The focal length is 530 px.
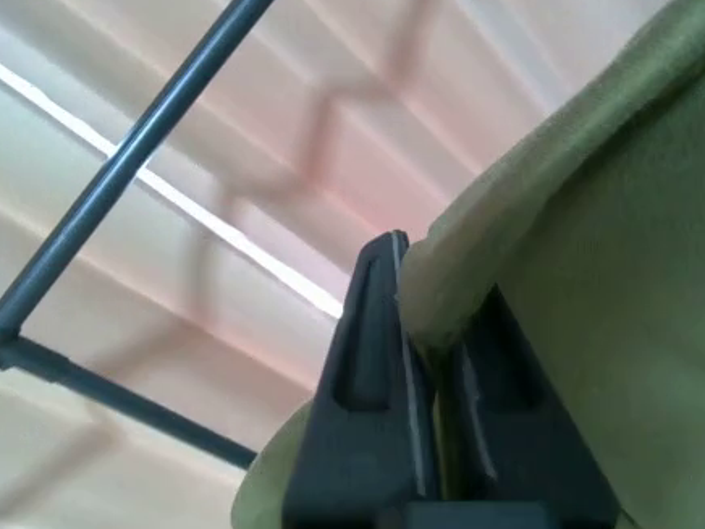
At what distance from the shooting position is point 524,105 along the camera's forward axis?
0.693 m

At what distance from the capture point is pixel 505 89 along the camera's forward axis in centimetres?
67.8

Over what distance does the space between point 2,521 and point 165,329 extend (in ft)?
0.859

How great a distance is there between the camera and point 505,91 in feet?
2.229

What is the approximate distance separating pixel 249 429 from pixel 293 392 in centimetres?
8.7

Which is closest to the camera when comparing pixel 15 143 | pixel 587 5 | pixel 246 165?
pixel 15 143

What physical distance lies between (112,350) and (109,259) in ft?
0.328

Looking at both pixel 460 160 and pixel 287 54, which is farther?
pixel 460 160

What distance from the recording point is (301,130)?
0.614 metres

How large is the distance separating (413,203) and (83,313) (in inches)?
15.93

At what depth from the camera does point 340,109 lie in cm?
59.5

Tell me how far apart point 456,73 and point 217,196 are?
34.0 centimetres

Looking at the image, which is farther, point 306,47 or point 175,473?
point 175,473

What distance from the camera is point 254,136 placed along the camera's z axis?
24.32 inches

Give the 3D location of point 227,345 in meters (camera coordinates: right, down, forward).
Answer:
(-0.164, 0.104, 0.692)

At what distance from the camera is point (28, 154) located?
0.504 metres

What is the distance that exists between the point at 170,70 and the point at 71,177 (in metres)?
0.148

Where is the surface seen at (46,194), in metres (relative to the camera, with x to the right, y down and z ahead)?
(-0.305, -0.069, 0.534)

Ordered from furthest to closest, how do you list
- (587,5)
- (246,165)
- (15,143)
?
(587,5) > (246,165) > (15,143)

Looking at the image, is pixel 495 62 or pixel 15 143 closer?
pixel 15 143

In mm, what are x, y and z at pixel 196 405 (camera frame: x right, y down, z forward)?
(-189, 168, 639)

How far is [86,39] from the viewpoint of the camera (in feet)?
1.664

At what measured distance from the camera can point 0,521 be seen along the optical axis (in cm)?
57.5
